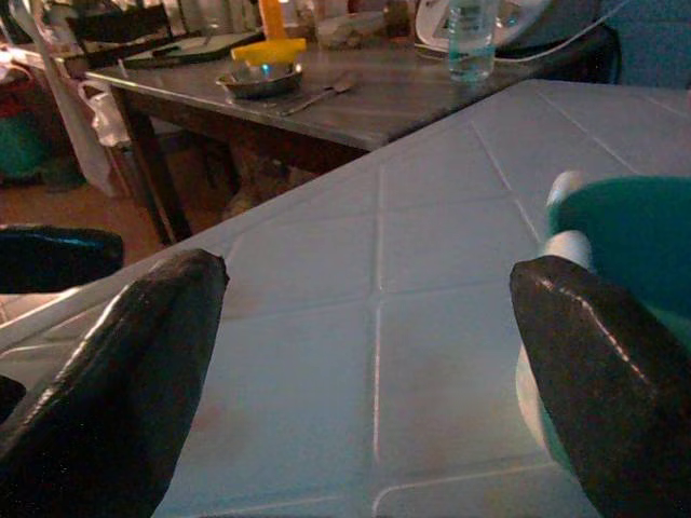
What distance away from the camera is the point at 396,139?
49.6cm

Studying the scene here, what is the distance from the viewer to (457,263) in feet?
0.89

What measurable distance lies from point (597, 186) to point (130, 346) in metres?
0.15

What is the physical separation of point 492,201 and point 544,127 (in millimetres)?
181

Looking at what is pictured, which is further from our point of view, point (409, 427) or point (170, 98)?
point (170, 98)

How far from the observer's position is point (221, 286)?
9.8 centimetres

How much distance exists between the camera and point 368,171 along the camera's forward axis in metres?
0.41

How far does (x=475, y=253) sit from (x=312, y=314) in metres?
0.11

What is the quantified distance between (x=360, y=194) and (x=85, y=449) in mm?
324

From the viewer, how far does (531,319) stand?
9.0 cm

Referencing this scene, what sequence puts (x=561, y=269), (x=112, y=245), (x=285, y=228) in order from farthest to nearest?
(x=285, y=228)
(x=112, y=245)
(x=561, y=269)

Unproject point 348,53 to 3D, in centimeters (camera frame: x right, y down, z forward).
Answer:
(0.5, -42.5, 94.4)

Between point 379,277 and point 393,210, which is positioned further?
point 393,210

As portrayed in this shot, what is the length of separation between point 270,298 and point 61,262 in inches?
4.51

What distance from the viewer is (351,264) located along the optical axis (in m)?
0.28

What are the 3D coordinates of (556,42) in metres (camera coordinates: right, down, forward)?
(0.360, -0.356, 0.748)

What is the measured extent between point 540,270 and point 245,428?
0.482ft

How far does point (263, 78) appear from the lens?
0.79m

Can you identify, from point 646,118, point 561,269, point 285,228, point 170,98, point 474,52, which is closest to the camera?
point 561,269

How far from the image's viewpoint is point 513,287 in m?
0.10

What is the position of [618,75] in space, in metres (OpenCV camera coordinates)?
(0.519, -0.335, 0.835)

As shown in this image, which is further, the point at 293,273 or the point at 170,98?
the point at 170,98

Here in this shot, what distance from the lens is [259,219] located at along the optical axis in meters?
0.35
